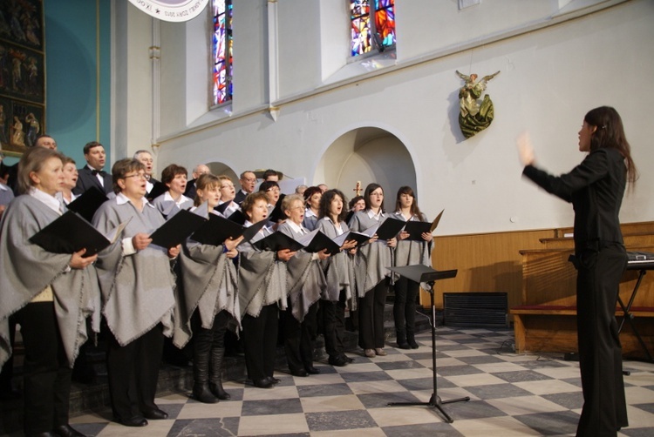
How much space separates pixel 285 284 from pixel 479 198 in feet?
14.4

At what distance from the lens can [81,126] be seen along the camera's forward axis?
1123cm

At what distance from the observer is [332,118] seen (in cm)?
915

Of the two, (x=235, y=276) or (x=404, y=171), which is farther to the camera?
(x=404, y=171)

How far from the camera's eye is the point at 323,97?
9.28 m

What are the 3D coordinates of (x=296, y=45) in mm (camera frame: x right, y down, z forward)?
(-545, -3046, 9656)

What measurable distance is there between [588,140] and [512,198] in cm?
479

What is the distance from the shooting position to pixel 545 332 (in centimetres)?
498

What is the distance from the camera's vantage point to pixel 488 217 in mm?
7422

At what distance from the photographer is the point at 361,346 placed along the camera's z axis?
4977mm

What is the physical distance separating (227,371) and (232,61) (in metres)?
8.41

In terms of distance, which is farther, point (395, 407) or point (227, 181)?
point (227, 181)

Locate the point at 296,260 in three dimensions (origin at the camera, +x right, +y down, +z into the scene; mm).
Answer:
(-229, 313, 4059)

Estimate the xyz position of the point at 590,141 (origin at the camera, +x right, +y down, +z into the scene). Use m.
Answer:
(1.23, -0.36, 2.56)

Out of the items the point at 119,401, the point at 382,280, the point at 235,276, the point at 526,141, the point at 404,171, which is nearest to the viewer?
the point at 526,141

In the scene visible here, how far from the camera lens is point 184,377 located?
3746 mm

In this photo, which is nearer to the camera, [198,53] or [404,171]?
[404,171]

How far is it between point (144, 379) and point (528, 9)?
6.51 m

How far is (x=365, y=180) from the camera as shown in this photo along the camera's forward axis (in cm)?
957

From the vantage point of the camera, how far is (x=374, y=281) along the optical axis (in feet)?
16.0

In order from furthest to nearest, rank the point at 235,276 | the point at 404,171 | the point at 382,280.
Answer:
the point at 404,171 → the point at 382,280 → the point at 235,276

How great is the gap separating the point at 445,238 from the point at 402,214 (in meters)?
2.50

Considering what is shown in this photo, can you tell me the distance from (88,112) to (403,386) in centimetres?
994
